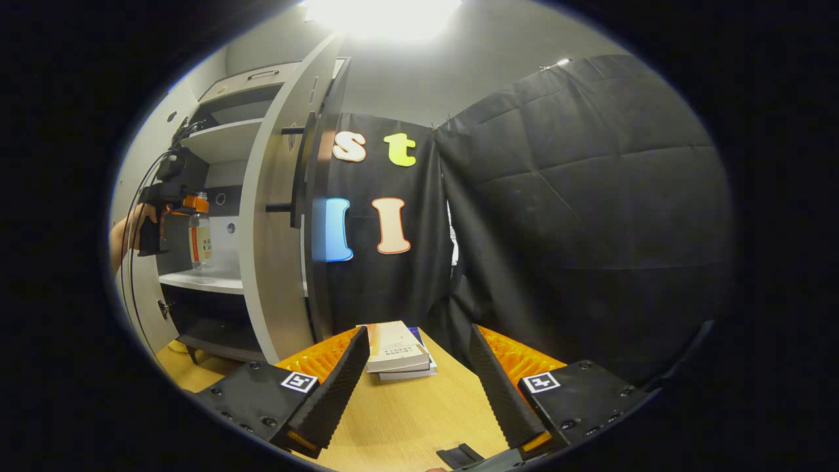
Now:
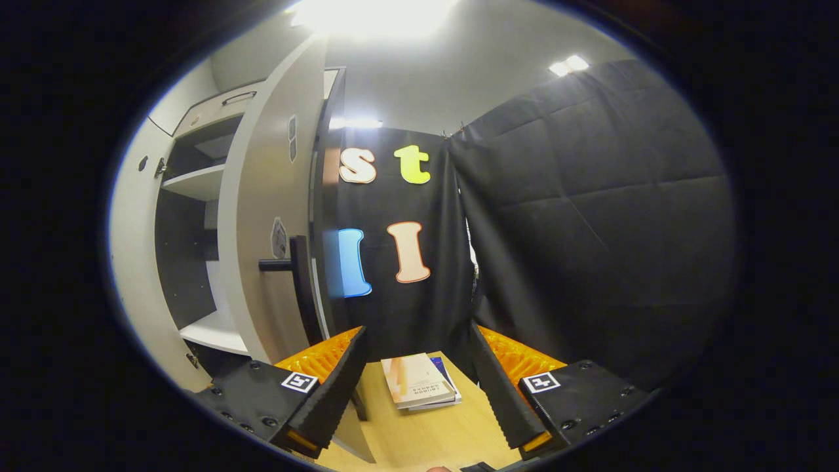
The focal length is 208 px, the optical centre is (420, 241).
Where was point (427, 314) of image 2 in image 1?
[405, 287]
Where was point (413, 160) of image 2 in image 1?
[401, 145]
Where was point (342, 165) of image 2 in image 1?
[336, 145]
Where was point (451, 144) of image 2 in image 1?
[437, 134]
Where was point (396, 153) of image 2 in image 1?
[385, 139]
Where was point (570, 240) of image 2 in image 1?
[542, 210]
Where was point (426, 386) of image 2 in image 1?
[399, 348]
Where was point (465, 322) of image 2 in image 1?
[444, 298]
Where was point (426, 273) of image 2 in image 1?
[406, 246]
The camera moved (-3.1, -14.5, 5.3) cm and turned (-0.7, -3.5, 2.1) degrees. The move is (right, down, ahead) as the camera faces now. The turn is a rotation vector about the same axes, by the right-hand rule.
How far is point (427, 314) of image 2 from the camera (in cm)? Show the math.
In image 1: (405, 287)
Lens distortion: too large to triangulate
Depth ≈ 88.3 cm
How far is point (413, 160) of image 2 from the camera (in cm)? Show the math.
In image 1: (401, 145)
Lens distortion: too large to triangulate
Depth ≈ 101.5 cm
